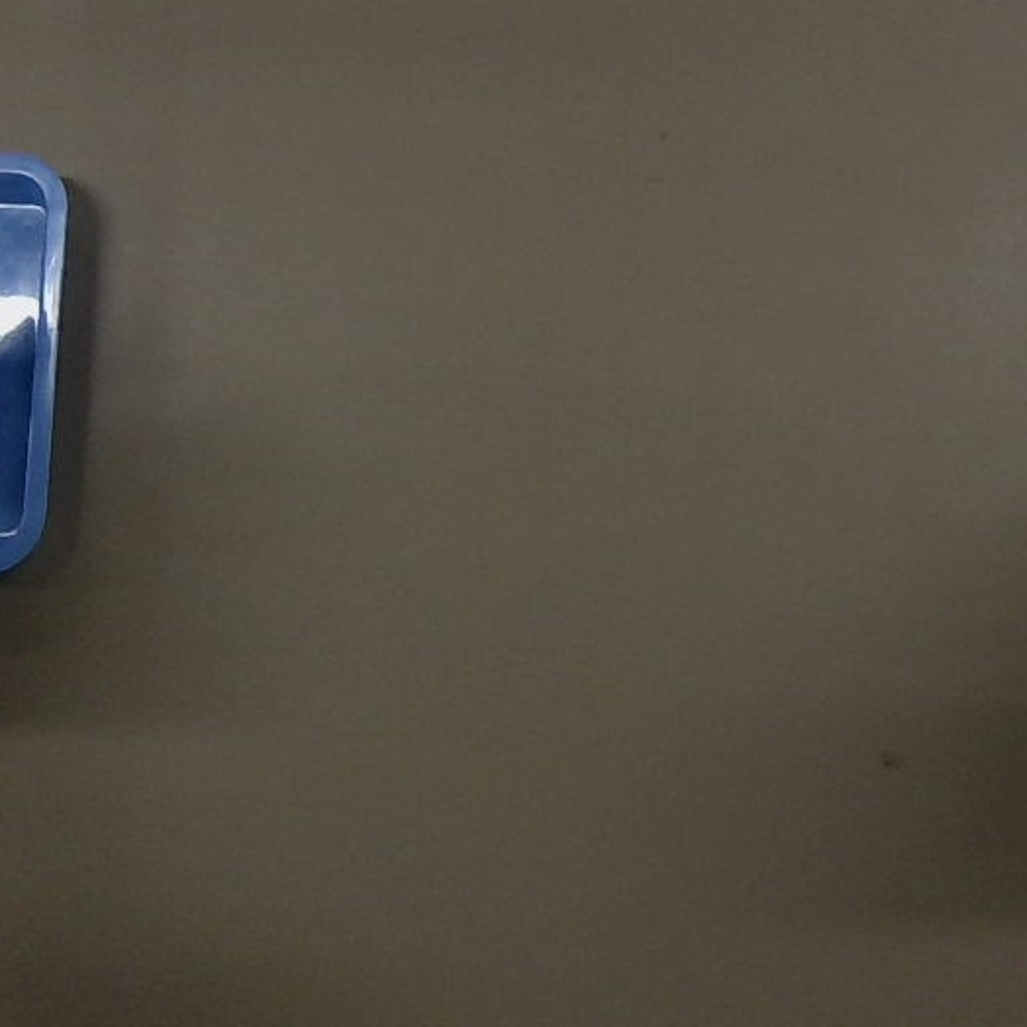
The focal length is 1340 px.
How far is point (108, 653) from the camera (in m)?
0.849
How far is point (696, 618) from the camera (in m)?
0.862
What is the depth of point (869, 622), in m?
0.860
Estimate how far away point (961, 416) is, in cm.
88.5
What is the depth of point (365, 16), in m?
0.924
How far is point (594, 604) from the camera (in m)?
0.860
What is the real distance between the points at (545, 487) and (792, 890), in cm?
29.6
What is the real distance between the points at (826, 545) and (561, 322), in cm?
22.7
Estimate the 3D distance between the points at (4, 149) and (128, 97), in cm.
8.6
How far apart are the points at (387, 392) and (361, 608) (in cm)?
14.0
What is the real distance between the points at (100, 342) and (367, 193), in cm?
19.9
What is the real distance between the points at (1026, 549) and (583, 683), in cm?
29.7
